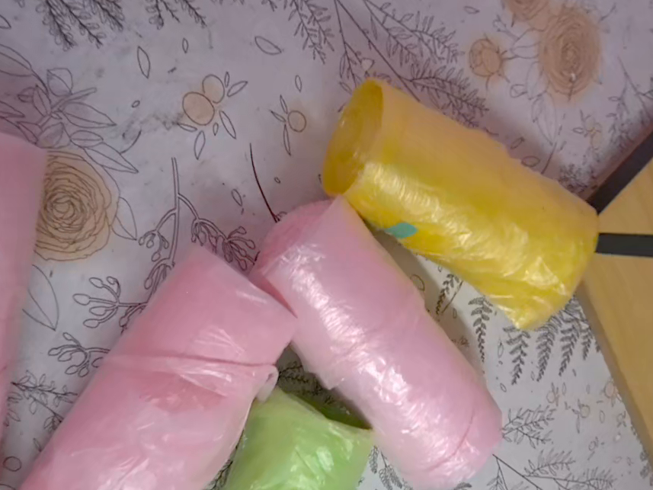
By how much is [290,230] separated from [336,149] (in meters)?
0.04

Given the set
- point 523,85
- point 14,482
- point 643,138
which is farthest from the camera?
point 643,138

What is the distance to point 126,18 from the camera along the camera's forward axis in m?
0.22

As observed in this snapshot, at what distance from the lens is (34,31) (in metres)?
0.21

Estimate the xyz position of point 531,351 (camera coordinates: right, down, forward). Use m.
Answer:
(0.123, 0.060, 0.295)

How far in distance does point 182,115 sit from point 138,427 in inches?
4.64

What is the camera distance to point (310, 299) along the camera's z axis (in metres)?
0.20

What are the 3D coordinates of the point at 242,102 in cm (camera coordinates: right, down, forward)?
(-3.5, -5.4, 23.2)

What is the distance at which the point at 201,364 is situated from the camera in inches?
7.26

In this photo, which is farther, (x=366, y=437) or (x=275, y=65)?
(x=275, y=65)

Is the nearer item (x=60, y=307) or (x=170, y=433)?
(x=170, y=433)

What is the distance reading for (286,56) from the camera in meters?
0.24

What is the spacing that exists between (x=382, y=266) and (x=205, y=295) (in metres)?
0.07

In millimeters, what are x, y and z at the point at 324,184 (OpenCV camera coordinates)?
(-1, -23, 236)

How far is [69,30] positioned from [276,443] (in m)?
0.17

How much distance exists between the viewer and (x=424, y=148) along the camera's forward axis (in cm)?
21.6

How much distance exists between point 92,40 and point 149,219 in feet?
0.21

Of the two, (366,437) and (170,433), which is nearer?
(170,433)

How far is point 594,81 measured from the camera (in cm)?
30.3

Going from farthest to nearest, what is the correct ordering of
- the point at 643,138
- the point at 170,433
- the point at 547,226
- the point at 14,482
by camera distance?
the point at 643,138 > the point at 547,226 > the point at 14,482 > the point at 170,433

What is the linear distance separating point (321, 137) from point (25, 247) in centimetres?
12.8

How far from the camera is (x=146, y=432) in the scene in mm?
174

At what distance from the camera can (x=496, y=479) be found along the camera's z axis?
0.950ft
